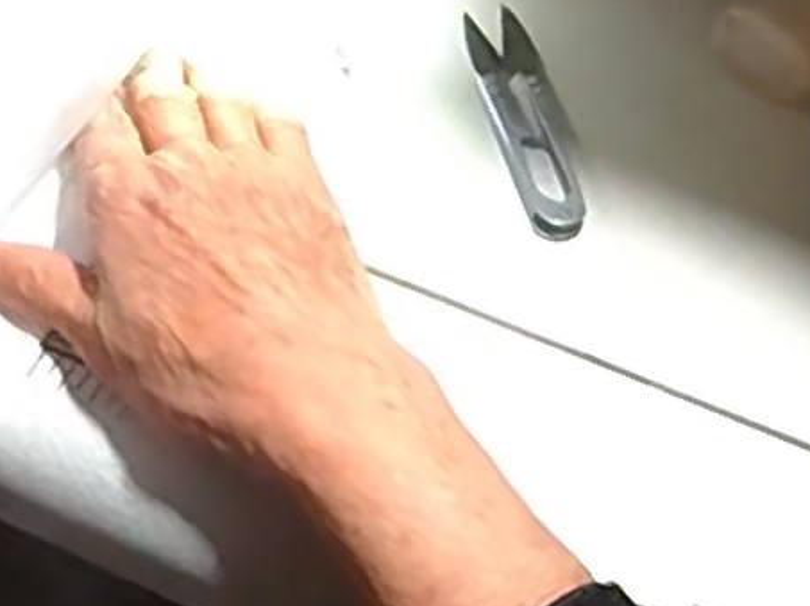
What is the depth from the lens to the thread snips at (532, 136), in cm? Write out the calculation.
Edges: (465, 12), (553, 240)
True span across the line of sight ≈ 8.2 cm
Span in the image = √((553 − 465)² + (240 − 12)²) = 244 px
Focal length ≈ 1220 px
Distance = focal length × true span / span in the image = 1220 × 8.2 / 244 = 41.0 cm
